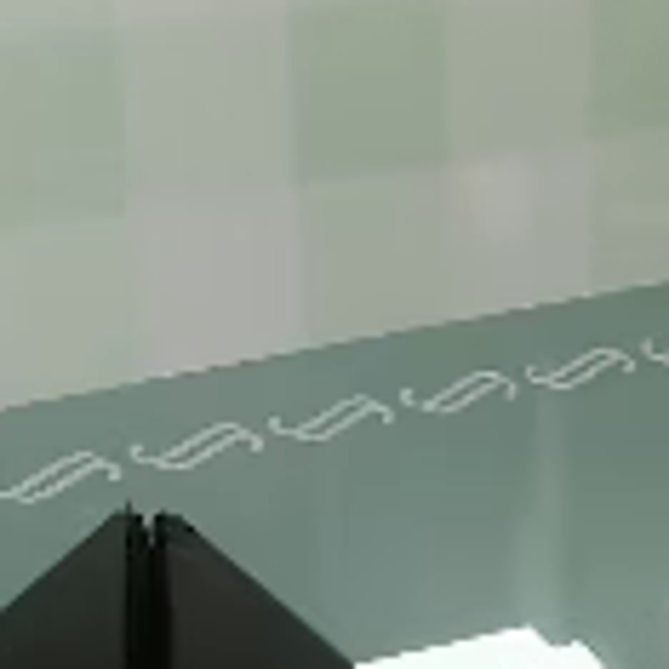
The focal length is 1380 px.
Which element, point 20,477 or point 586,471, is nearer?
point 20,477

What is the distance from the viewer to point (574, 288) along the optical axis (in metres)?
0.356

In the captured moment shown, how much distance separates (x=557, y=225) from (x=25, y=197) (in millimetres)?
135

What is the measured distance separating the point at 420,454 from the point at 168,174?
0.323 ft

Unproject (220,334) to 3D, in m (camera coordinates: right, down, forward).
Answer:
(-0.026, 0.000, 0.317)

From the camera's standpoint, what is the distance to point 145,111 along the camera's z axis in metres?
0.296

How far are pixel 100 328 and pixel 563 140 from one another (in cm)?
12.4

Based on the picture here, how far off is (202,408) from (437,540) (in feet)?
0.250

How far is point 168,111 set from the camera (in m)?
0.299

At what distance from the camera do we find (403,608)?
1.169 feet

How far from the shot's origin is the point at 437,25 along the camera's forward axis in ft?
1.056

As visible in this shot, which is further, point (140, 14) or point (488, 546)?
point (488, 546)

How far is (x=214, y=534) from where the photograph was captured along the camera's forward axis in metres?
0.328

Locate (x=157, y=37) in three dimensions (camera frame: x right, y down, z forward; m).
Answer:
(-0.038, -0.064, 0.294)

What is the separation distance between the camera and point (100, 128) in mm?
293

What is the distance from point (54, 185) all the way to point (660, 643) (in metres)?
0.219

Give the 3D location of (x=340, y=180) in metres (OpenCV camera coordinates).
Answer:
(0.001, -0.036, 0.321)

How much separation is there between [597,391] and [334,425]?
0.246 ft

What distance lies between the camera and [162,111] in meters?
0.298

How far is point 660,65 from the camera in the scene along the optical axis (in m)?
0.351
